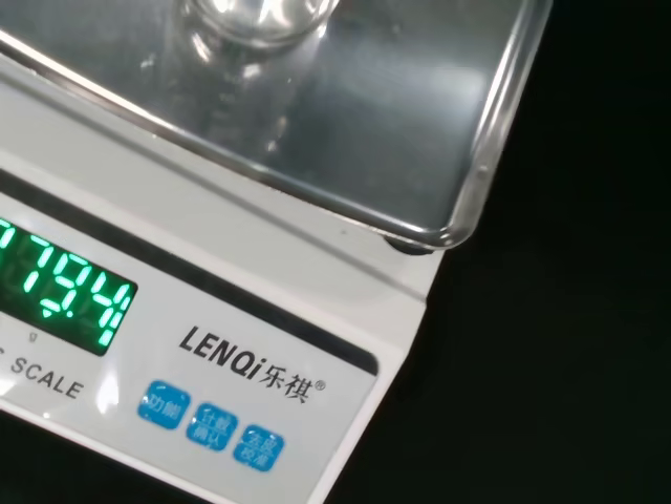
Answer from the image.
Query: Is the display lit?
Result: Yes, it is.
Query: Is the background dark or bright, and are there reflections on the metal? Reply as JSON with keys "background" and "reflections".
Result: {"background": "dark", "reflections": true}
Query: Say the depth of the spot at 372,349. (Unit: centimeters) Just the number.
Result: 20
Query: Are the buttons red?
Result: No, they're blue.
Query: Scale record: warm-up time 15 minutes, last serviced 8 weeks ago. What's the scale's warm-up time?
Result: The scale's warm-up time is 15 minutes.
